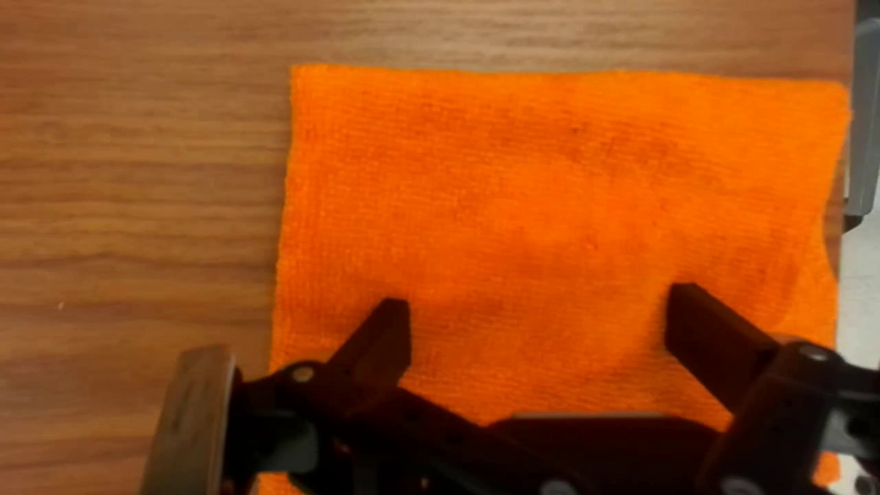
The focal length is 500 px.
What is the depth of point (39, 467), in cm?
15.2
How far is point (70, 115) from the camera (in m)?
0.141
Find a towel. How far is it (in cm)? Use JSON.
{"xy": [550, 172], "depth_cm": 15.3}
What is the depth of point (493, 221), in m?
0.152
